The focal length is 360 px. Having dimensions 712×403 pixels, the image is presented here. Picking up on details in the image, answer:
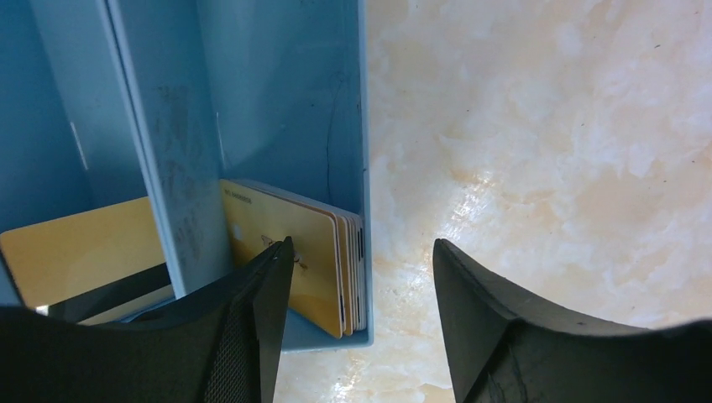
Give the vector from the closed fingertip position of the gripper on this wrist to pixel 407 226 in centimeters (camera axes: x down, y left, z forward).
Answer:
(-0.5, -2.7, 6.4)

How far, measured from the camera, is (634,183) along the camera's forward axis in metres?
0.208

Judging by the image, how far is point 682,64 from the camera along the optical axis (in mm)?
186

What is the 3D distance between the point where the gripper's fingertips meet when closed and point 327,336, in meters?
0.041

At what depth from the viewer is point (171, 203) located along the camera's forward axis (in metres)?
0.129

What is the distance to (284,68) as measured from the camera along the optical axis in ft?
0.590

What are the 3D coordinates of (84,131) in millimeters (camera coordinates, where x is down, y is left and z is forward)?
(-36, 141, 182)

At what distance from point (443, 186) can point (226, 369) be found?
15.5 centimetres

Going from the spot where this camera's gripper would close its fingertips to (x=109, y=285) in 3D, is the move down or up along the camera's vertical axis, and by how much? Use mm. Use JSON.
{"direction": "down", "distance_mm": 19}

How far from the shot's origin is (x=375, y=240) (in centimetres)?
21.6

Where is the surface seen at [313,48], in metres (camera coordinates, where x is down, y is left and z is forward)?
(-0.075, 0.024, 0.178)

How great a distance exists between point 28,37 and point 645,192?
1.077 ft

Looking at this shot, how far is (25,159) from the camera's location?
0.510ft

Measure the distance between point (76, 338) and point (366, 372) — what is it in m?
0.238

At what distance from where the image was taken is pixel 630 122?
7.72 inches

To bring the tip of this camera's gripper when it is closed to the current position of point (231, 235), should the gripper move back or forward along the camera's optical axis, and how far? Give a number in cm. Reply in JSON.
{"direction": "forward", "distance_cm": 3.6}

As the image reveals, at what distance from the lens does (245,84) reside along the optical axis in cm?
18.1

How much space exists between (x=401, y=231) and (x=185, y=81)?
134 mm

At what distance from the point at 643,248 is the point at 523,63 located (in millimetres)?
143

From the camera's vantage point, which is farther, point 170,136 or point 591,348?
point 170,136

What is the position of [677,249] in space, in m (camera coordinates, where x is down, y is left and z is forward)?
(0.030, -0.198, 0.225)

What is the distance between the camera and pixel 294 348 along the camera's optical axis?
0.150 metres

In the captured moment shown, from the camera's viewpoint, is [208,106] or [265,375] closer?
[265,375]

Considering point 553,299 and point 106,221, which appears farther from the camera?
point 553,299

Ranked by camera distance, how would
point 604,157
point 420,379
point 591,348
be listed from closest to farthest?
point 591,348 → point 604,157 → point 420,379

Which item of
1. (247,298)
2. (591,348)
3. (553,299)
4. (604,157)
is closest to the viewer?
(591,348)

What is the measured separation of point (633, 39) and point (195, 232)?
228mm
